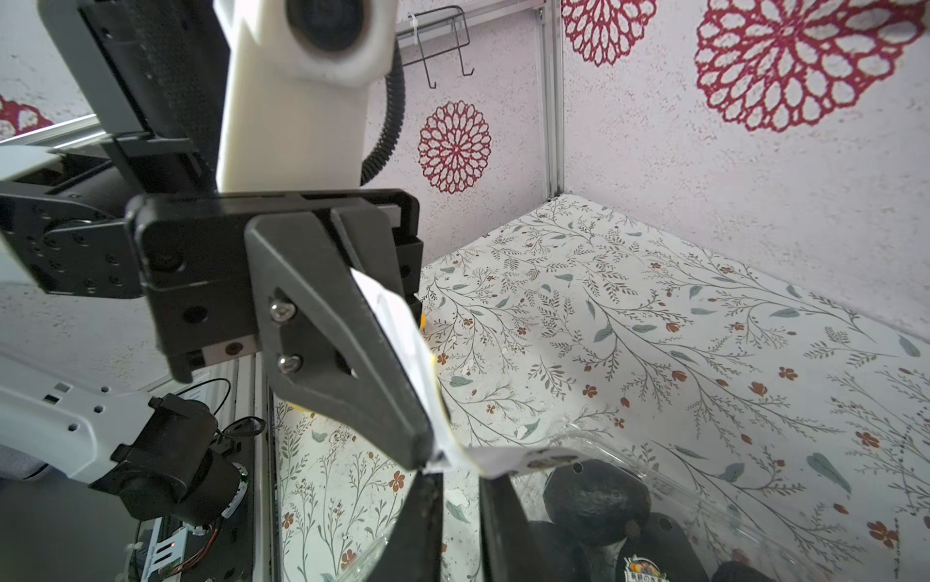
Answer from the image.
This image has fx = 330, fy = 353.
Operator: What's the sideways correction so the jaws line up with the black-fruit box at (594,499) (m)?
Robot: 0.105 to the right
Operator: Relative move from jaws to the white sticker sheet at (397,323) (m)?
Robot: 0.017 to the left, 0.043 up, 0.007 forward
Operator: If I want the jaws centered on the black-fruit box at (594,499) vertically in the wrist view, how far up or down do I go (m)?
Robot: 0.171 down
Operator: Is the gripper going to be short of the black-fruit box at (594,499) even after moving 0.2 m in the direction it points?
Robot: No
